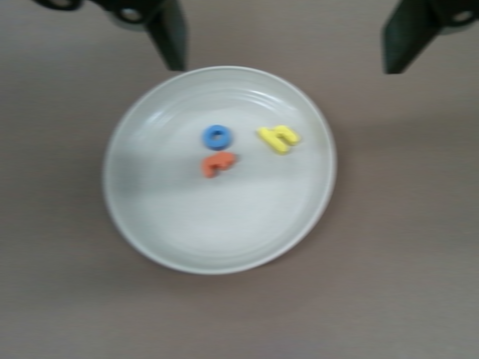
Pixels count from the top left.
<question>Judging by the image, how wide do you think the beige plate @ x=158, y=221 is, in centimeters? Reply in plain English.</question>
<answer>The beige plate @ x=158, y=221 measures 19.7 cm across.</answer>
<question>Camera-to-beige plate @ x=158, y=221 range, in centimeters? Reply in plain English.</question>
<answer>In this image, the depth of the beige plate @ x=158, y=221 is roughly 28.7 cm.</answer>
